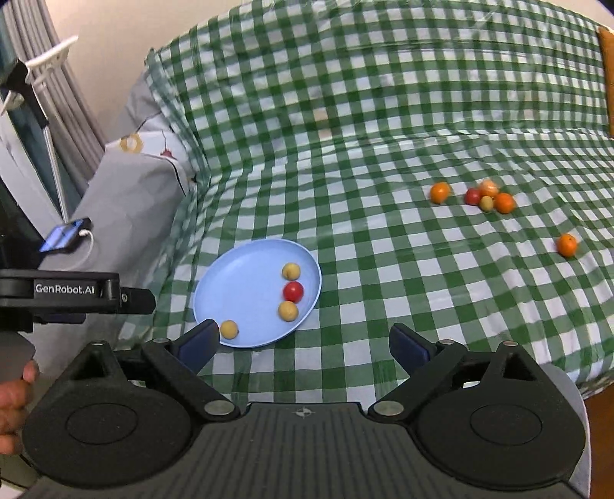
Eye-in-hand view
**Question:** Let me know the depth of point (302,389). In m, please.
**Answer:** 0.31m

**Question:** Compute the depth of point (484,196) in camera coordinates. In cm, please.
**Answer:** 44cm

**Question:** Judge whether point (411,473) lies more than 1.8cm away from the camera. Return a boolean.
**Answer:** true

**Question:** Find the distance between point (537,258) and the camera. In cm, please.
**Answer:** 34cm

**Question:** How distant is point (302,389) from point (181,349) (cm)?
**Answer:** 25cm

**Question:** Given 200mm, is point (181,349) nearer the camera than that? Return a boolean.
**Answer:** true

